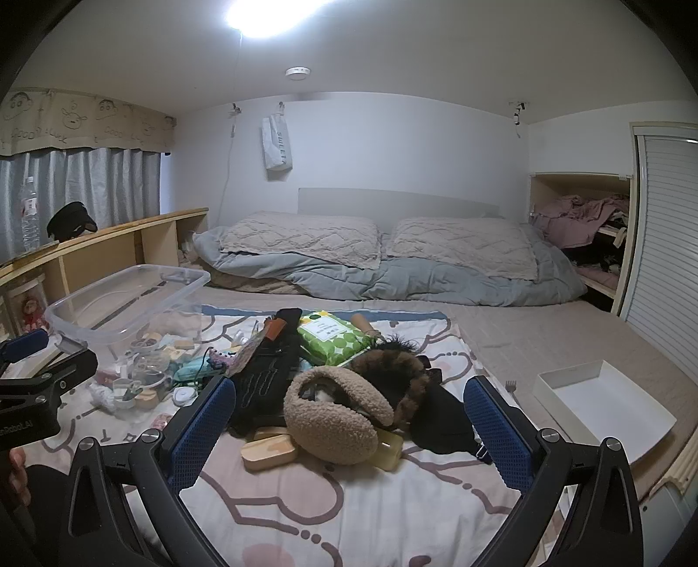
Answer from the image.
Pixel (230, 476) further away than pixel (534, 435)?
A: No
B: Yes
B
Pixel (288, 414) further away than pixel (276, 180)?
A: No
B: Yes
A
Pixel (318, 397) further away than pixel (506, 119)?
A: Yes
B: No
B
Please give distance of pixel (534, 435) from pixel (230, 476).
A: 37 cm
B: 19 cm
A
